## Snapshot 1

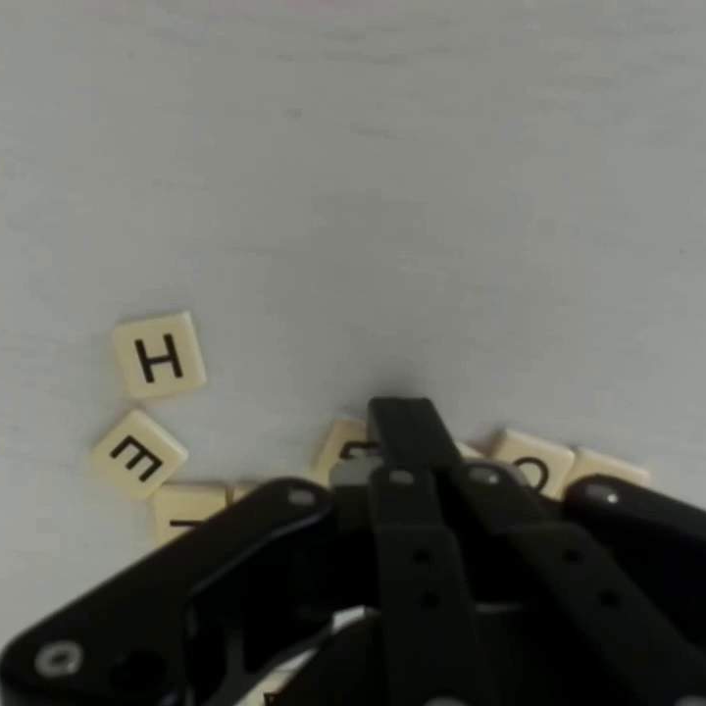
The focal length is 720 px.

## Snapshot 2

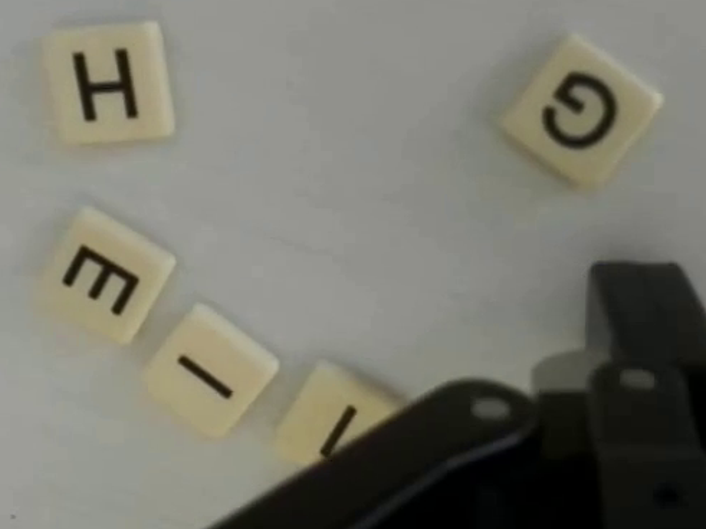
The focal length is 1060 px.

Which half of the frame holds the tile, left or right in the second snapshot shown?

right

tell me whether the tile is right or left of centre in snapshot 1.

left

